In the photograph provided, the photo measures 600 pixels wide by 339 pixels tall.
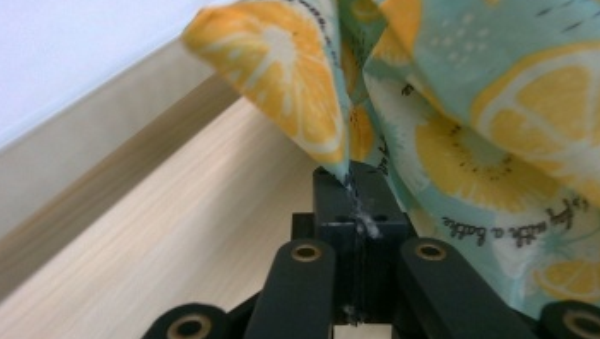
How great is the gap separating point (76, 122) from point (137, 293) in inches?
2.62

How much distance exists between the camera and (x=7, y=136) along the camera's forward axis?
12.9 cm

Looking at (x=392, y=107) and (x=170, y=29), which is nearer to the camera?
(x=392, y=107)

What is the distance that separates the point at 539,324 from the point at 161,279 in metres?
0.105

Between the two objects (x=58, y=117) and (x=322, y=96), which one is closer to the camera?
(x=322, y=96)

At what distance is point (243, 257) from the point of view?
0.425 feet

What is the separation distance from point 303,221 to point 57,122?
0.102 meters

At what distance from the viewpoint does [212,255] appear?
5.02 inches

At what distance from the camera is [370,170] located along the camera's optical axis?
10.1 cm

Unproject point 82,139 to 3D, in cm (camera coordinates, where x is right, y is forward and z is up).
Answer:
(-7.7, 13.4, 1.1)

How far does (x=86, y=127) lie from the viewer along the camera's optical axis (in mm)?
137

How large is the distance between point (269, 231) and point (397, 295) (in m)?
0.067

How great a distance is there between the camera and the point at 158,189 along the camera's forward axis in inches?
5.24

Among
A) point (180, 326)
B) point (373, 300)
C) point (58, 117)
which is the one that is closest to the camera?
point (180, 326)

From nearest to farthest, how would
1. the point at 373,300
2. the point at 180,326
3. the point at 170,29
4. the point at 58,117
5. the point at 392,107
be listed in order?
the point at 180,326
the point at 373,300
the point at 392,107
the point at 58,117
the point at 170,29

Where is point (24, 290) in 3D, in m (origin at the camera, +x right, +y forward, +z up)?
(-0.080, 0.111, -0.035)

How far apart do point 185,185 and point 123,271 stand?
0.113 feet

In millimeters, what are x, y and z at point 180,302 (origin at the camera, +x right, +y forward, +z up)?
(-38, 119, -42)

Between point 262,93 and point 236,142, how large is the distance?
0.215ft

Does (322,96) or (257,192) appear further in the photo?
(257,192)

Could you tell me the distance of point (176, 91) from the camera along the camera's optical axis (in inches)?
6.01

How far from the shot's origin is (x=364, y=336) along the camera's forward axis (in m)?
0.107

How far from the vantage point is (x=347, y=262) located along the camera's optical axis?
0.260ft
